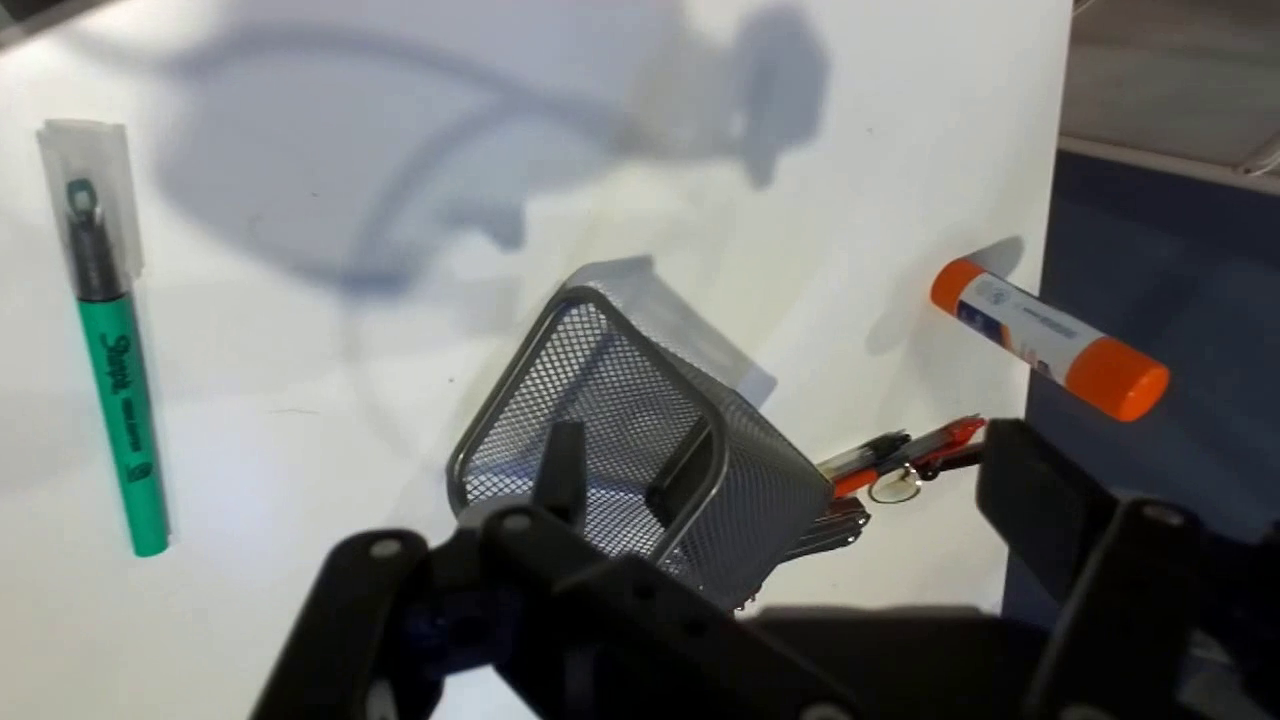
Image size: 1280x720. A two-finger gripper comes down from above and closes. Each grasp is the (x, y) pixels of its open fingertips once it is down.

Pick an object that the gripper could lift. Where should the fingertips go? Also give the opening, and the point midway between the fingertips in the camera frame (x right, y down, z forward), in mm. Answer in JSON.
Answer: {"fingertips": [[54, 410], [196, 395]], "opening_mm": 34, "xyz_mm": [-148, 11, 212]}

